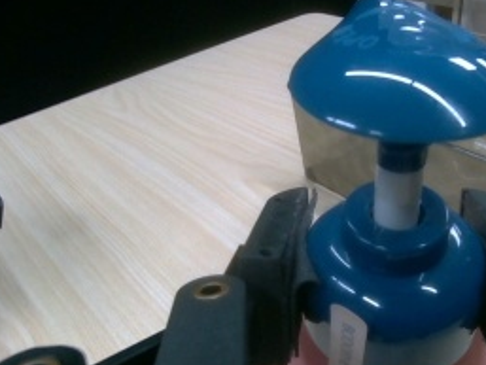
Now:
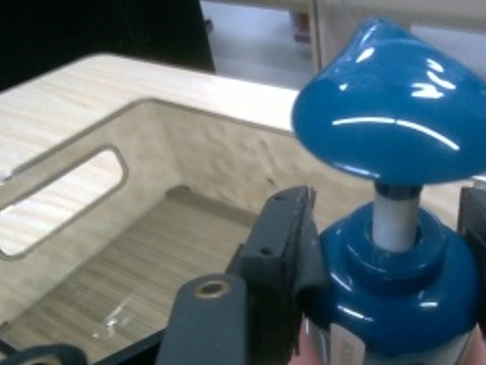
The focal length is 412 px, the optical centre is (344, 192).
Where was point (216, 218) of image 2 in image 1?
hidden
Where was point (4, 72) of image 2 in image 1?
[202, 35]
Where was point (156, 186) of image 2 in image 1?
hidden
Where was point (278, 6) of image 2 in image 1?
out of view
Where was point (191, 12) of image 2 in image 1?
out of view
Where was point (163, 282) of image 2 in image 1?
hidden
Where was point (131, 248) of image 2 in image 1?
hidden
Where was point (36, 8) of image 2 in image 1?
out of view
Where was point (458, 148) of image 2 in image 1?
moved
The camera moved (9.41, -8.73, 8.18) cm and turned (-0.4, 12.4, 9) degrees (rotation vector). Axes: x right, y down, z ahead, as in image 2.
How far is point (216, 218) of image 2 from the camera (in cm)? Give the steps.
Same point in image 1: hidden, so can't triangulate
Depth by eye ≈ 29.0 cm
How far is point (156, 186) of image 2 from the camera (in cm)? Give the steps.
Same point in image 1: hidden, so can't triangulate
Depth by eye ≈ 29.6 cm
